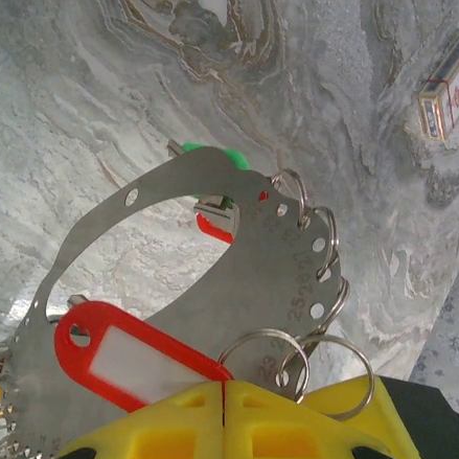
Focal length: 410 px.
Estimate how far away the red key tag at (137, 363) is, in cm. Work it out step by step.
Real size: about 2.0 cm
Edge pixels: (115, 404), (156, 329)
Size in the image = sqrt((156 - 115)^2 + (404 - 329)^2) = 85 px
Depth = focal length * real size / size in the image = 410 * 2.0 / 85 = 9.6 cm
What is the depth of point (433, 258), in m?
0.547
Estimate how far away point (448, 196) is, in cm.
51.2
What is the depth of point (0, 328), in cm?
20.9
